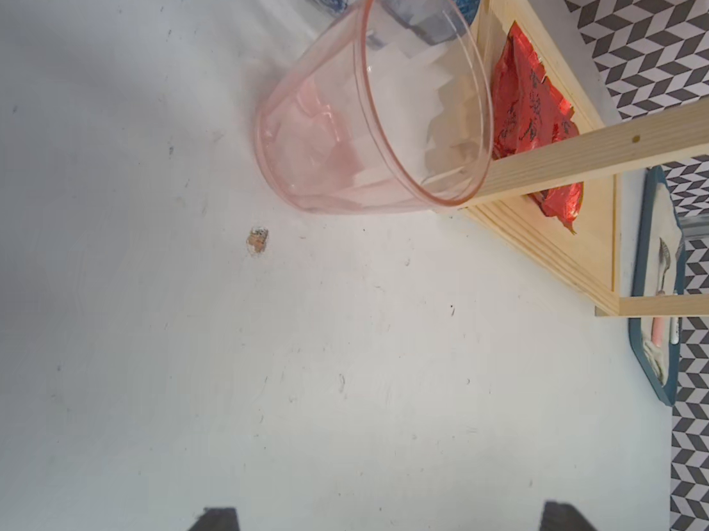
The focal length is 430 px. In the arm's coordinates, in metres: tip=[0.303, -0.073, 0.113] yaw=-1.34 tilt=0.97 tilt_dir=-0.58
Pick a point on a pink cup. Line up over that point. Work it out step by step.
Pink cup: pixel (373, 124)
Spot straight below the gripper: (181, 443)
Offset right in the picture: about 0.015 m
Offset up in the picture: about 0.096 m
Picture right, in the arm's axes = (cos(yaw), sin(yaw)) = (cos(-1.34), sin(-1.34)) = (0.229, -0.973)
Picture up, in the arm's axes = (-sin(yaw), cos(yaw)) = (0.973, 0.229)
Move = offset right * picture right + offset up * picture up = 0.015 * (0.229, -0.973) + 0.096 * (0.973, 0.229) = (0.097, 0.007) m
Goal = tip + move = (0.303, -0.073) + (0.097, 0.007) = (0.400, -0.066) m
Distance to move = sqrt(0.097^2 + 0.007^2) = 0.097 m
Lined up before moving (within 0.02 m)? 0.097 >= 0.02, so no
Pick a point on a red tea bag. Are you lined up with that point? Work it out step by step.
Red tea bag: pixel (531, 105)
Spot straight below the gripper: (181, 443)
Offset right in the picture: about 0.197 m
Offset up in the picture: about 0.181 m
Picture right, in the arm's axes = (cos(yaw), sin(yaw)) = (cos(-1.34), sin(-1.34)) = (0.229, -0.973)
Picture up, in the arm's axes = (-sin(yaw), cos(yaw)) = (0.973, 0.229)
Move = offset right * picture right + offset up * picture up = 0.197 * (0.229, -0.973) + 0.181 * (0.973, 0.229) = (0.221, -0.150) m
Goal = tip + move = (0.303, -0.073) + (0.221, -0.150) = (0.524, -0.223) m
Distance to move = sqrt(0.221^2 + (-0.150)^2) = 0.267 m
Lined up (within 0.02 m)? 0.267 >= 0.02, so no
